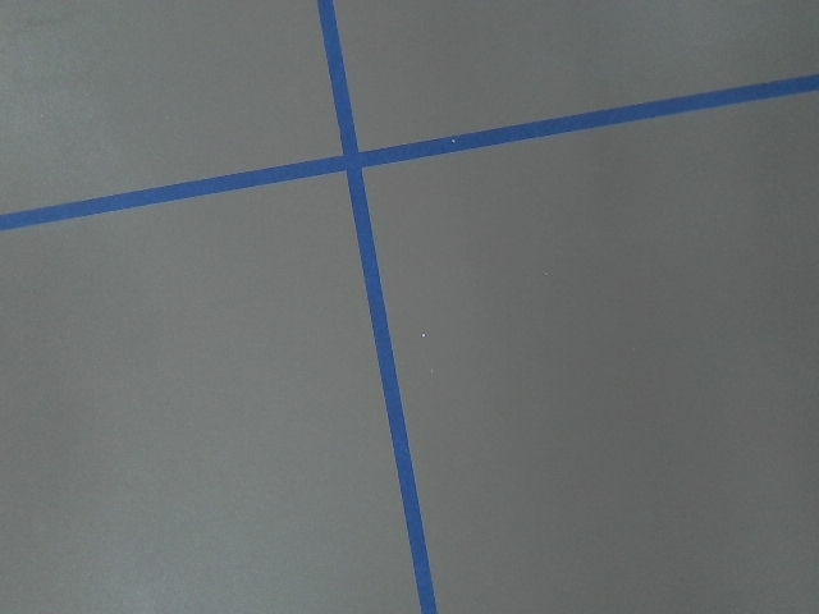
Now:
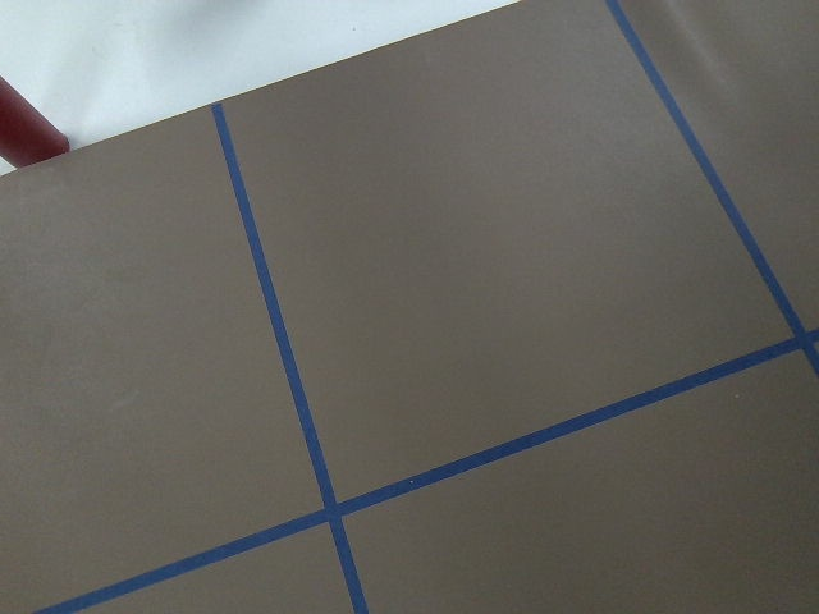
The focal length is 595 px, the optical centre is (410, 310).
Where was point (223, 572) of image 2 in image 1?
[212, 208]
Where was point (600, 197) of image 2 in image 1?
out of view
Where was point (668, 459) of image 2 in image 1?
[769, 168]
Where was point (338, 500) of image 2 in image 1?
[360, 149]
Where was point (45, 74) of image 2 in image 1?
out of view
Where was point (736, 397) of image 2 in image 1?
out of view
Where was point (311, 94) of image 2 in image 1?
out of view
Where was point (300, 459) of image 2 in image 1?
[319, 91]
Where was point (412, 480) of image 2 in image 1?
[455, 139]
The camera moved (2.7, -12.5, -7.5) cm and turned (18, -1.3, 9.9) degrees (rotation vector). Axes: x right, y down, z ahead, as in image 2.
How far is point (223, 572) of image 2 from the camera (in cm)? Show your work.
Same point in image 1: (212, 208)
Lens distortion: small
With the camera's turn undone = (212, 208) rotated by (-18, 1.3, -9.9) degrees = (228, 430)
Parallax in y = 430 − 572 = -142 px
Pixels from centre = 430 − 310 = 120 px
Depth = (focal length × move down − pixels from centre × move ahead) / parallax = (595 × (-12.5) − 120 × (-7.5)) / (-142) = (-7437.5 − (-900)) / (-142) = -6537.5 / (-142) = 46.0 cm
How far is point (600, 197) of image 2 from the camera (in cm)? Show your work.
Same point in image 1: out of view, so can't triangulate
Estimated depth ≈ 52.3 cm
